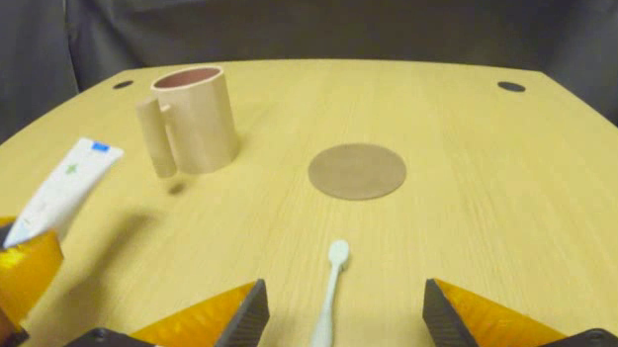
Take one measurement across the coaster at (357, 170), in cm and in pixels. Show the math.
Actual size ≈ 9.9 cm
Edge pixels: (308, 172), (406, 172)
Size in pixels = 406 − 308 = 98 px
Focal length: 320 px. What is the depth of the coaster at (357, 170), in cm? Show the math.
Distance = focal length × actual size / size in pixels = 320 × 9.9 / 98 = 32.3 cm
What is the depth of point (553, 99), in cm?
49.1
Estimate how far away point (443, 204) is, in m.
0.267
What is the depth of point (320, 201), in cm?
27.5
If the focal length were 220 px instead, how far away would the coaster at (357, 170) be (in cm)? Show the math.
Distance = focal length × actual size / size in pixels = 220 × 9.9 / 98 = 22.2 cm
